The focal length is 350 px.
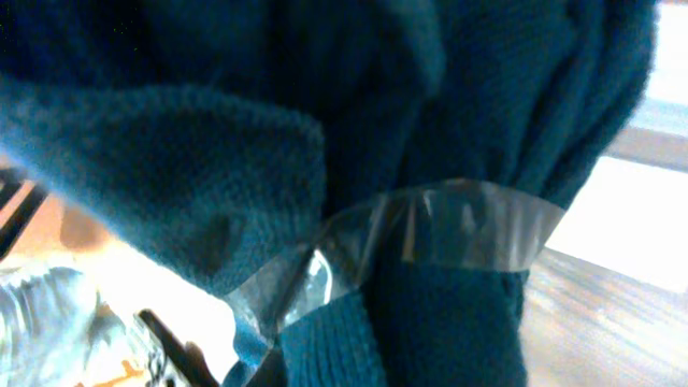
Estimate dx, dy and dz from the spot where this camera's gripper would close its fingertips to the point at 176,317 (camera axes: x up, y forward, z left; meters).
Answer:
(-0.148, 0.410, 0.238)

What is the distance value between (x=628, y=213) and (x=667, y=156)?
0.139ft

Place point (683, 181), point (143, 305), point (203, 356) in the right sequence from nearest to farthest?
point (683, 181)
point (203, 356)
point (143, 305)

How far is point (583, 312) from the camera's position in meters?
0.249

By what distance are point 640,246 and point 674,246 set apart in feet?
0.055

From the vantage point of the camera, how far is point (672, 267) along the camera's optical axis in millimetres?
224

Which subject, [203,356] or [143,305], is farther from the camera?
[143,305]

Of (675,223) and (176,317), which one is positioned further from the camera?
(176,317)

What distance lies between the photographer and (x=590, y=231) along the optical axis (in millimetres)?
246

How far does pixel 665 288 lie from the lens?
226 mm

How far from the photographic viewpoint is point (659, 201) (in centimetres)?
22.7

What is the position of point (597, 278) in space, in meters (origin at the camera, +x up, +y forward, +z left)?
(-0.062, 0.245, -0.182)

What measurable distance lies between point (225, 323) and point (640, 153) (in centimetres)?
45.5

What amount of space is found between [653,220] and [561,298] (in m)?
0.079

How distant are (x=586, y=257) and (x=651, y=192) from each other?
0.058 meters

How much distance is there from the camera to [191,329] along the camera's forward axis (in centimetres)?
48.5

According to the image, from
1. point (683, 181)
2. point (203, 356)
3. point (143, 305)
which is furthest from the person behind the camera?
point (143, 305)

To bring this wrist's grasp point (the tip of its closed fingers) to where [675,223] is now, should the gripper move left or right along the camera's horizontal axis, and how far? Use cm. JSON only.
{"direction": "right", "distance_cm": 21.6}

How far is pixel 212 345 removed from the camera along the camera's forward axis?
0.461 m

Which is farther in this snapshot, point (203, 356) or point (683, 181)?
point (203, 356)

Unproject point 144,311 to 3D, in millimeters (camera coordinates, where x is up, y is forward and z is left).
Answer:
(-189, 548, 311)

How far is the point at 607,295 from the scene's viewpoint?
242mm

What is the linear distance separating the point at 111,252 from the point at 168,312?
0.621ft

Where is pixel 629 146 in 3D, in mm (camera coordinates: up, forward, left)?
(31, 235, -196)

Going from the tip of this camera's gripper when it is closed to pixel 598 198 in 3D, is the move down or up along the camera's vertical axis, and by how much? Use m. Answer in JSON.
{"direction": "up", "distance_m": 0.030}

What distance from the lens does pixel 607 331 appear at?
0.242 metres

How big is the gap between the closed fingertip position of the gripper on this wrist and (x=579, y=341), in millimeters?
245
